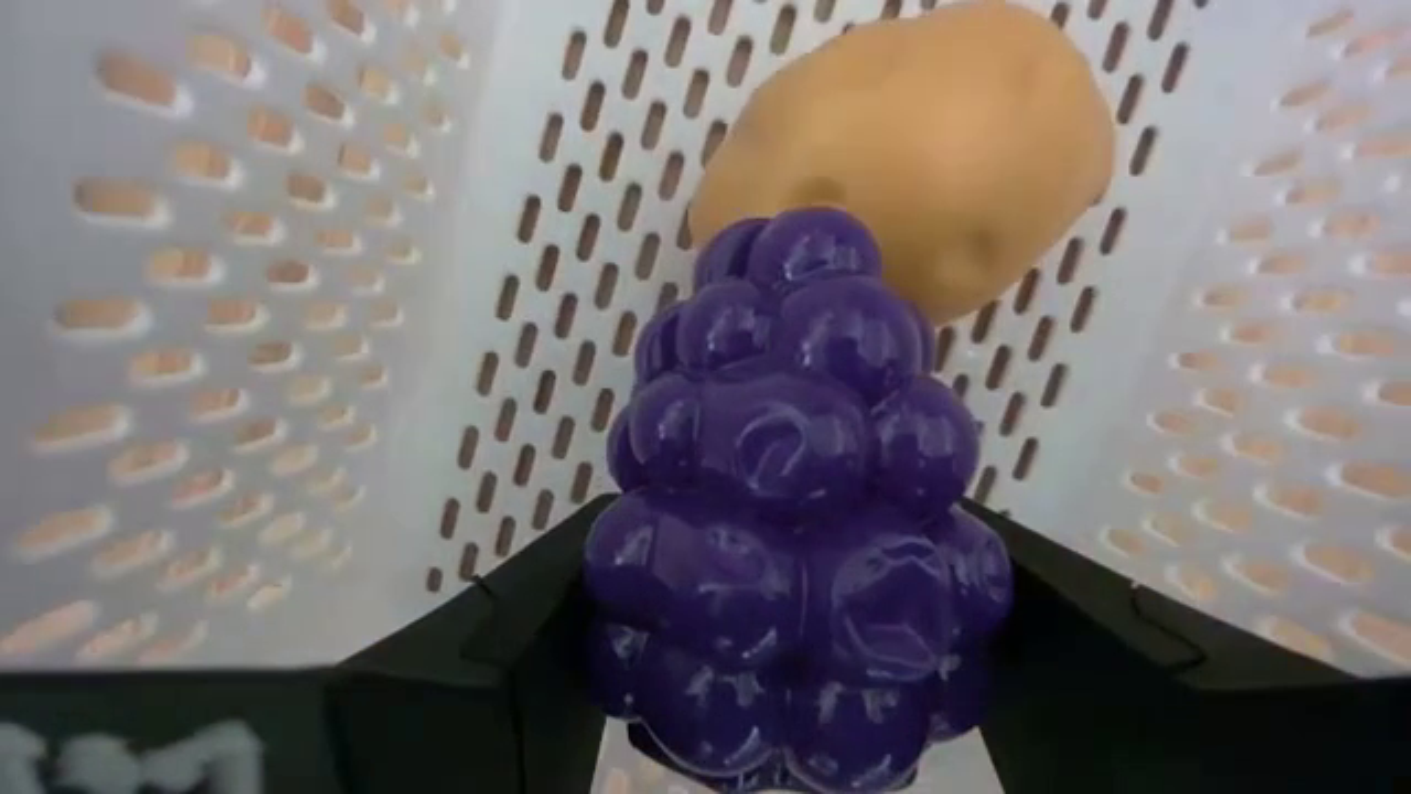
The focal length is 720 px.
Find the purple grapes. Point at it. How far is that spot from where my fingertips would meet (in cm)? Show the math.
Where the fingertips would meet: at (776, 520), depth ≈ 10.9 cm
Purple grapes: at (788, 486), depth ≈ 6.2 cm
Forward = object depth − fingertip depth = 6.2 − 10.9 = -4.7 cm
Right of the fingertips ≈ -0.3 cm
Down from the fingertips ≈ -1.1 cm
Distance = √(forward² + right² + down²) = √((-4.7)² + (-0.3)² + (-1.1)²) = 4.8 cm
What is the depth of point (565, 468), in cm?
12.9
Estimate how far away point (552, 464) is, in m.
0.13
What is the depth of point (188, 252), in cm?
8.3
